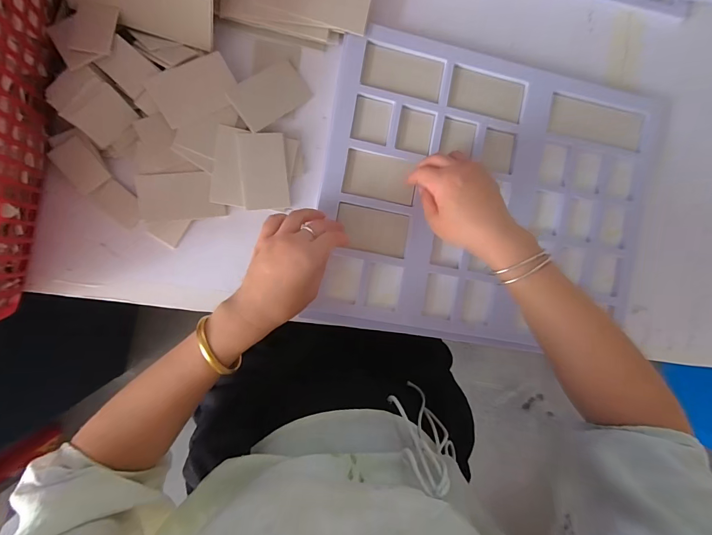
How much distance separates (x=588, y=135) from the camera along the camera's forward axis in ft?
1.573

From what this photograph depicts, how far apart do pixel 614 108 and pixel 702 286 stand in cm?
29.2

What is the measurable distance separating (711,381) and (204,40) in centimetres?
153.2

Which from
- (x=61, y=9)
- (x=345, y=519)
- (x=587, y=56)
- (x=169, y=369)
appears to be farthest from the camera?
(x=587, y=56)

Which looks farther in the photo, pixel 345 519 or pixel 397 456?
pixel 397 456

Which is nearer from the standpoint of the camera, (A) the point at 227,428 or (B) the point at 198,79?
(B) the point at 198,79

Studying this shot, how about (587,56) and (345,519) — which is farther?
(587,56)

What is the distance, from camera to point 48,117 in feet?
1.279

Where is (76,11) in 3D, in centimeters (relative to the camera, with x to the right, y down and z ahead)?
(-28.6, -26.2, 37.2)

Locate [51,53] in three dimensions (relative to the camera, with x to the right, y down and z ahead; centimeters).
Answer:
(-31.4, -22.0, 37.5)

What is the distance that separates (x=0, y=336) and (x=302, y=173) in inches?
23.57

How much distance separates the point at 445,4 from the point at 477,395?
127.1 centimetres

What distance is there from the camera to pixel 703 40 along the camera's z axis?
2.991 feet

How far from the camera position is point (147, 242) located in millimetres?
426

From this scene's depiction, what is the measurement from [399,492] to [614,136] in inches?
19.80

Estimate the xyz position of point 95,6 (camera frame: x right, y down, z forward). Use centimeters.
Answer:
(-26.5, -26.5, 36.9)

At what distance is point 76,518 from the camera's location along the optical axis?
0.260m

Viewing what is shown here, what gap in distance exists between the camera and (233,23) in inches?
16.43

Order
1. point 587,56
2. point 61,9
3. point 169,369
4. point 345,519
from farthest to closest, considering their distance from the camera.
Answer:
point 587,56, point 61,9, point 169,369, point 345,519

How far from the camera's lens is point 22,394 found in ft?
2.187

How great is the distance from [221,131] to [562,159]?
0.432 meters

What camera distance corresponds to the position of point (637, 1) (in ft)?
1.626

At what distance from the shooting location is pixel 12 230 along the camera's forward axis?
0.364 m
